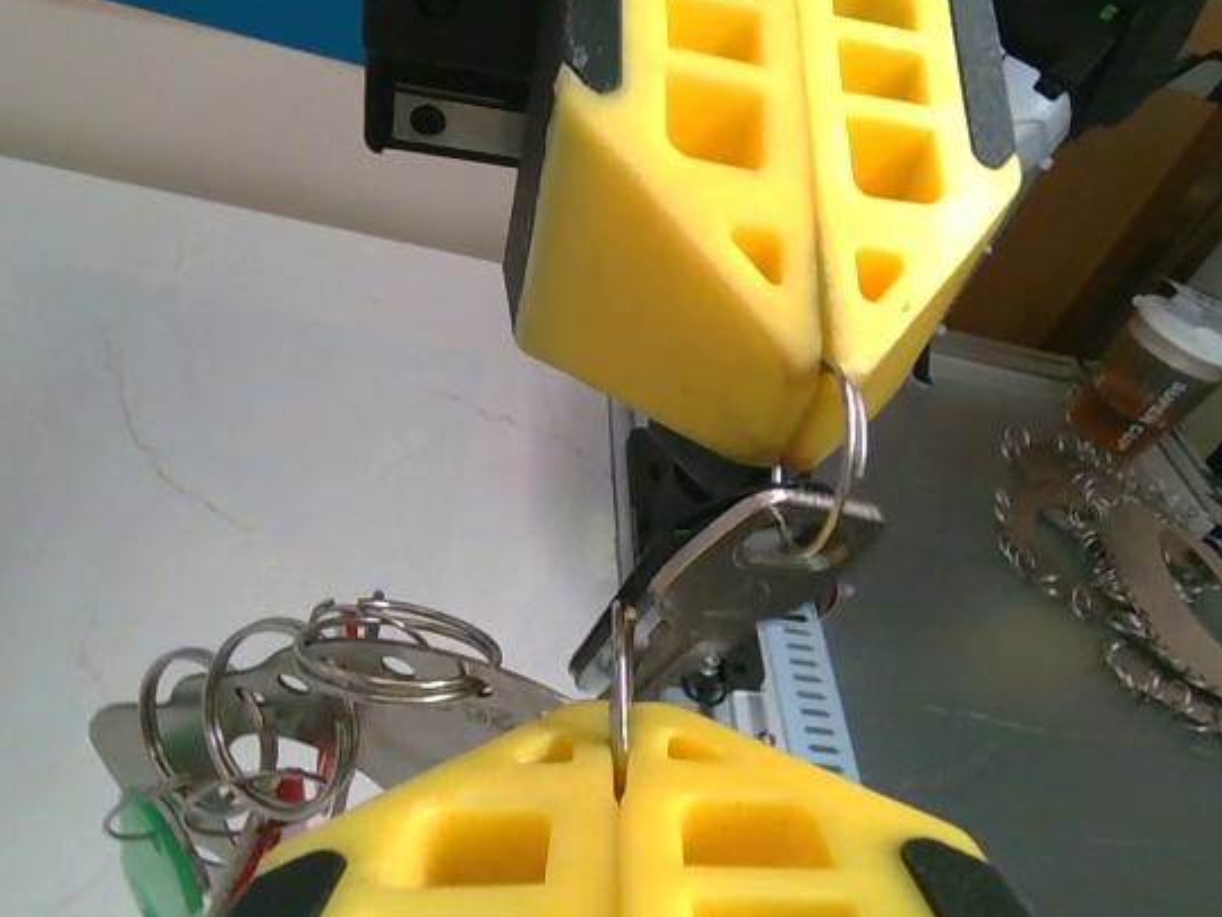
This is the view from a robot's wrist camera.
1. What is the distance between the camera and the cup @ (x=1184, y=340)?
I'd estimate 72.1cm.
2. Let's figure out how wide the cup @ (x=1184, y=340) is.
8.7cm, roughly.
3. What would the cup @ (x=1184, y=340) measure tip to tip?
I make the cup @ (x=1184, y=340) about 15.9cm.
